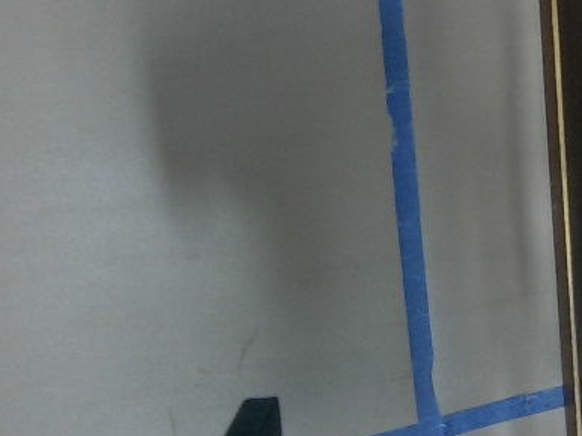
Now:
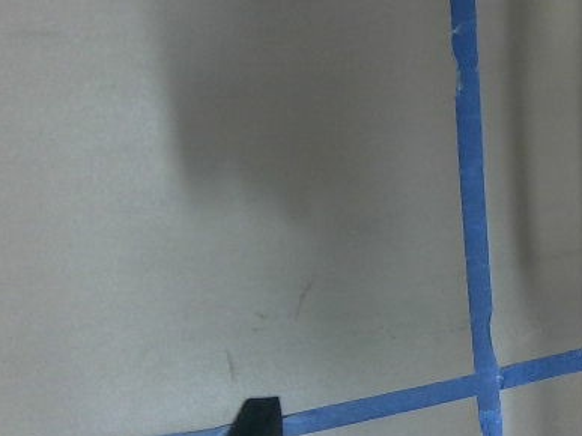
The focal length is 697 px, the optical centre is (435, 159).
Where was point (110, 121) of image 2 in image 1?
[54, 182]
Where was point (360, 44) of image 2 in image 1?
[298, 105]
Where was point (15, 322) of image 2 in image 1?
out of view
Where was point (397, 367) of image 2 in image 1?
[340, 419]
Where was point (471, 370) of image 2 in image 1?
[414, 419]
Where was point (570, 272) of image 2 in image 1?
[508, 319]
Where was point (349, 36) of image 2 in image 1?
[288, 98]
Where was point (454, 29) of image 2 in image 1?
[389, 89]
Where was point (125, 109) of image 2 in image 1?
[69, 170]
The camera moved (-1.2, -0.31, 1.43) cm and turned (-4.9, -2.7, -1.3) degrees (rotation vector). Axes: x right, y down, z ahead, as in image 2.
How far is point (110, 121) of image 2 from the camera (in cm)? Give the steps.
Same point in image 1: (54, 182)
Lens distortion: small
Without the rotation = (54, 182) rotated by (4.9, 2.7, 1.3) degrees = (95, 114)
Parallax in x = 95 - 110 = -15 px
Pixels from centre = 95 - 435 = -340 px
Depth = (focal length · move right - pixels from centre · move ahead) / parallax = (697 · (-1.2) - (-340) · 1.43) / (-15) = (-836.4 - (-486.2)) / (-15) = -350.2 / (-15) = 23.3 cm
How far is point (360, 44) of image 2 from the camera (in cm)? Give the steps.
Same point in image 1: (298, 105)
Lens distortion: small
Without the rotation = (298, 105) rotated by (4.9, 2.7, 1.3) degrees = (333, 42)
Parallax in x = 333 - 360 = -27 px
Pixels from centre = 333 - 435 = -102 px
Depth = (focal length · move right - pixels from centre · move ahead) / parallax = (697 · (-1.2) - (-102) · 1.43) / (-27) = (-836.4 - (-145.86)) / (-27) = -690.54 / (-27) = 25.6 cm
